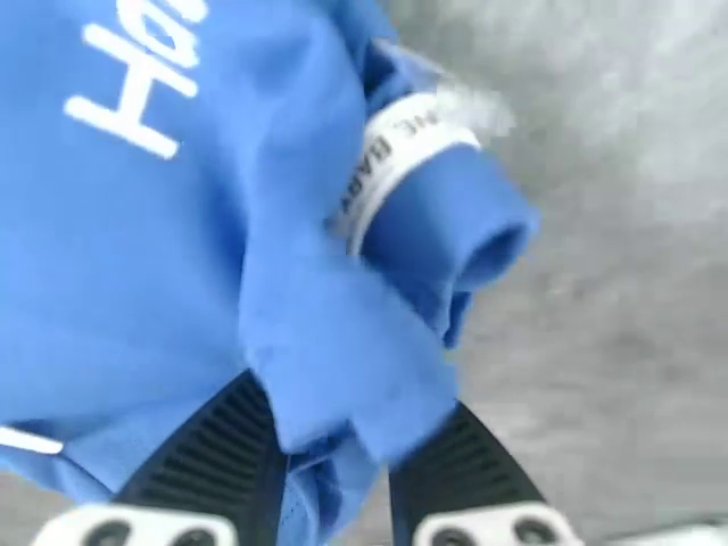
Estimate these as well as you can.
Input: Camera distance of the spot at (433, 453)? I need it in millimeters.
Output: That's 94 millimeters.
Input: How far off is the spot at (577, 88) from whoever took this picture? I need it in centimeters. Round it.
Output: I'd say 10 centimeters.
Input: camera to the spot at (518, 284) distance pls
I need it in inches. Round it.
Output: Roughly 5 inches.
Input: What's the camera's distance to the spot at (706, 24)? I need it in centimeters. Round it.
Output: I'd estimate 9 centimeters.
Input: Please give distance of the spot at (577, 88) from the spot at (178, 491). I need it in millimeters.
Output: It's about 103 millimeters.
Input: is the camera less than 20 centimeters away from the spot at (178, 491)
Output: Yes.
